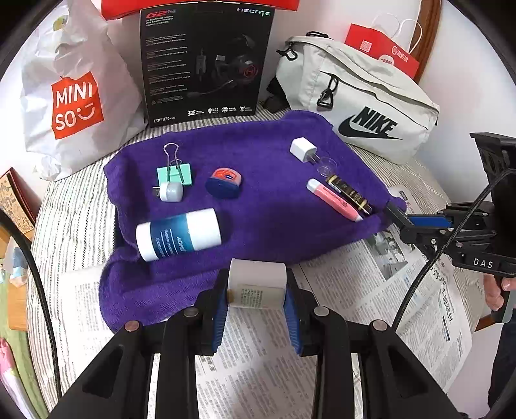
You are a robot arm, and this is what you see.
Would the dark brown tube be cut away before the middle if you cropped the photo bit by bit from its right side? Yes.
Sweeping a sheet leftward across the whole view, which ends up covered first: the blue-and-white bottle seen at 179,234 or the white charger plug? The white charger plug.
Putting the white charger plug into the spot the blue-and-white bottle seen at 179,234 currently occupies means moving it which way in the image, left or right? Left.
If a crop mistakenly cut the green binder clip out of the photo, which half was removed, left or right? Left.
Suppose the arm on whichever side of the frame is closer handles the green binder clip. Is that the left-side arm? Yes.
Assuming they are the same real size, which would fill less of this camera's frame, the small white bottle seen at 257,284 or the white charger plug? The white charger plug.
